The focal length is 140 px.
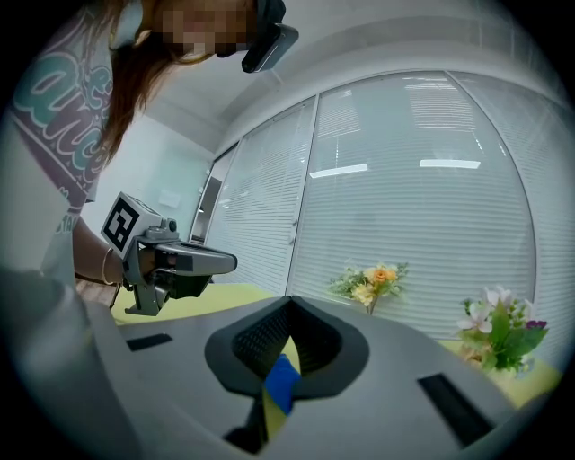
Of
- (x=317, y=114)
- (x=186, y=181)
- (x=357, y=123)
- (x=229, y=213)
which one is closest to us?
(x=357, y=123)

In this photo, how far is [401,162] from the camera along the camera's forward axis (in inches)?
17.07

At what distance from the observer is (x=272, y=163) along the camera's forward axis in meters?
0.940

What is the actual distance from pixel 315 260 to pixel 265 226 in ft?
1.238

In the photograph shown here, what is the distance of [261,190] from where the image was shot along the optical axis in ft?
3.012

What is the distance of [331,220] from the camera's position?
56.3 centimetres

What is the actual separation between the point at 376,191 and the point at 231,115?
306.6 cm

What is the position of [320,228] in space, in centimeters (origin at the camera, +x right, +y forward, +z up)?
(13.1, 58.4, 0.3)

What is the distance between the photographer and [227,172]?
4.635 feet

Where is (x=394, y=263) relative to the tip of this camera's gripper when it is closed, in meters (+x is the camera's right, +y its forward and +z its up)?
(0.359, 0.278, -0.063)

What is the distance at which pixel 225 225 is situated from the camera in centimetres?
111.1

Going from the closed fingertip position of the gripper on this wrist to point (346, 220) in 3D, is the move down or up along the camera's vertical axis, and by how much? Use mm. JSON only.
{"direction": "up", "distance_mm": 88}

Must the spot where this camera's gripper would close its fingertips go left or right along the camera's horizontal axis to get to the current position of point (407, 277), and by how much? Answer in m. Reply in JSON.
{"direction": "right", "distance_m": 0.389}

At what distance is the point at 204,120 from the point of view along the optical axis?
71.47 inches

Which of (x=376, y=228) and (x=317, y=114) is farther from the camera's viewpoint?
(x=317, y=114)

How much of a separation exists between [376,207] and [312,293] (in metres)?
0.433

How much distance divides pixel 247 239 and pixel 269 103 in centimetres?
180.4

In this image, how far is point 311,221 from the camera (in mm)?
619

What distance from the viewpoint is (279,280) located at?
63.3 centimetres

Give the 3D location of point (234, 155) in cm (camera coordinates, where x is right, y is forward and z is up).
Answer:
(-67.4, 143.7, 87.8)

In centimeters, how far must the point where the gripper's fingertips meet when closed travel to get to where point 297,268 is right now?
51.2

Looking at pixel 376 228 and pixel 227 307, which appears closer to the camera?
pixel 227 307

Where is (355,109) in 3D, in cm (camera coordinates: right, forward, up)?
(40.5, 63.1, 75.0)

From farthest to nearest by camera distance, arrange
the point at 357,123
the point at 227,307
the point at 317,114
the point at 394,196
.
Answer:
the point at 317,114
the point at 357,123
the point at 394,196
the point at 227,307

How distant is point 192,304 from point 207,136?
273.5cm

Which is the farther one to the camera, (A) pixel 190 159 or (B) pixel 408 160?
(A) pixel 190 159

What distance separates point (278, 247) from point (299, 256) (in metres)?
0.139
